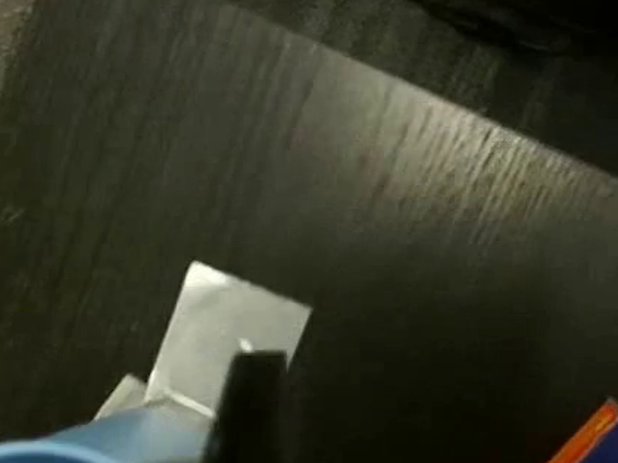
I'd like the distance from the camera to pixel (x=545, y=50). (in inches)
53.9 in
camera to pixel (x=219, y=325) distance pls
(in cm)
41.6 cm
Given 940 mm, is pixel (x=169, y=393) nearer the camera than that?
yes
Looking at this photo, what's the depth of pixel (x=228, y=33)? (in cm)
40.6 cm
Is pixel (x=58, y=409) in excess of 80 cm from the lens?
no
